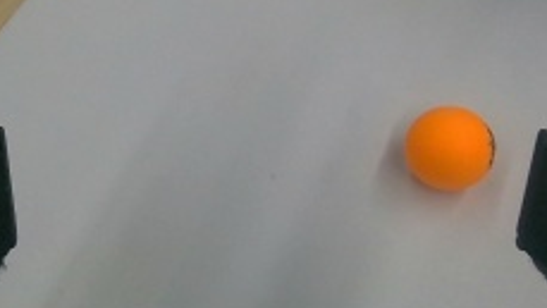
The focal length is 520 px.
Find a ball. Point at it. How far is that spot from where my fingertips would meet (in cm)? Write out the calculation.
Where the fingertips would meet: at (263, 146), depth ~ 11.4 cm
Ball: at (452, 149), depth ~ 23.5 cm
Forward = object depth - fingertip depth = 23.5 - 11.4 = 12.1 cm
Right of the fingertips ~ 9.6 cm
Down from the fingertips ~ 0.9 cm
Straight-line distance = sqrt(forward**2 + right**2 + down**2) = sqrt(12.1**2 + 9.6**2 + 0.9**2) = 15.5 cm
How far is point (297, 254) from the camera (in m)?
0.26
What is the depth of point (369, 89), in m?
0.30
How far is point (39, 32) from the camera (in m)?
0.39
